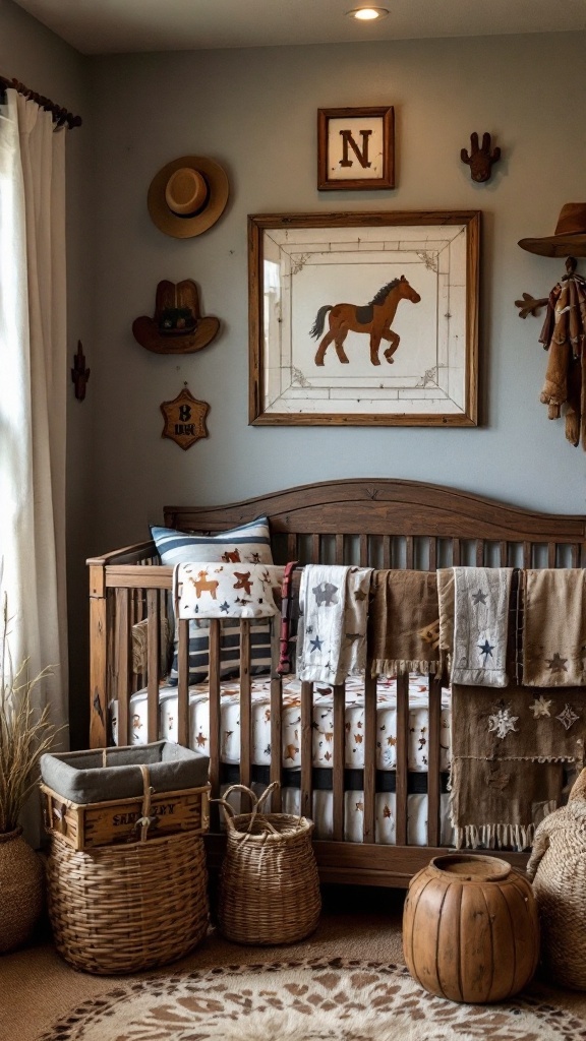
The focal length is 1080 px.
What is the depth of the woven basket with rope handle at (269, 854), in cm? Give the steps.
Endpoints: (272, 782), (274, 946)
True size: about 39.0 cm
Apparent size = sqrt((274 - 272)^2 + (946 - 782)^2) = 164 px
Depth = focal length * true size / apparent size = 1080 * 39.0 / 164 = 256.8 cm
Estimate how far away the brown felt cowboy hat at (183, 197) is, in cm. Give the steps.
Endpoints: (188, 155), (188, 239)
True size: about 27.5 cm
Apparent size = 239 - 155 = 84 px
Depth = focal length * true size / apparent size = 1080 * 27.5 / 84 = 353.6 cm
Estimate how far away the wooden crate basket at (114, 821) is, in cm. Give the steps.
Endpoints: (42, 816), (209, 818)
True size: about 38.0 cm
Apparent size = sqrt((209 - 42)^2 + (818 - 816)^2) = 167 px
Depth = focal length * true size / apparent size = 1080 * 38.0 / 167 = 245.7 cm
